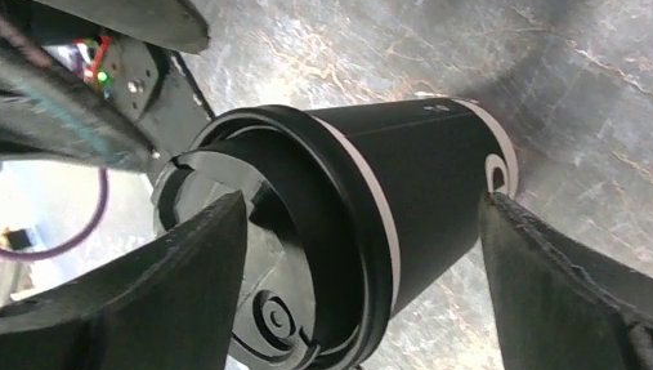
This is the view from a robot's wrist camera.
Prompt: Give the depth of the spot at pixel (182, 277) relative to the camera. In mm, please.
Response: 100

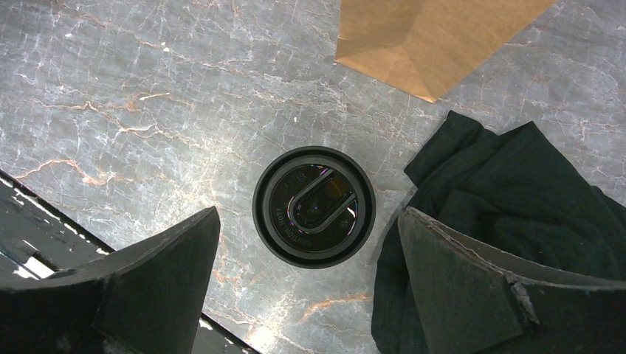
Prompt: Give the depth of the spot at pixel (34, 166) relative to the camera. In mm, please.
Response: 343

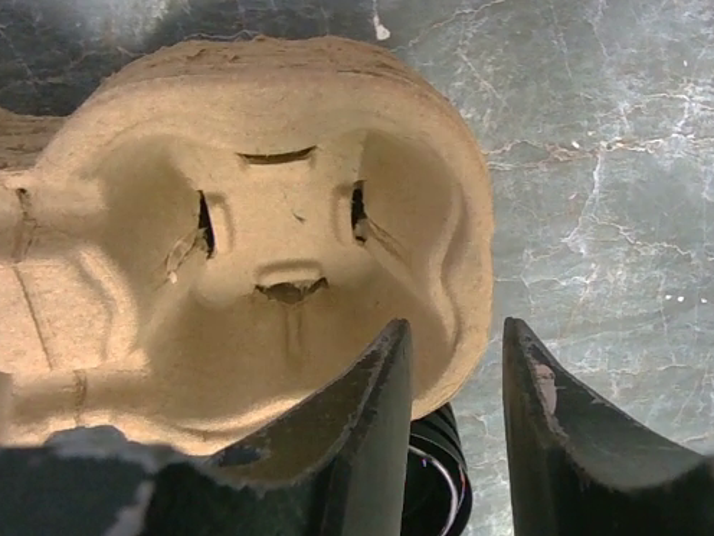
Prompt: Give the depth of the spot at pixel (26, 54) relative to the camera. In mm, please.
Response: 200

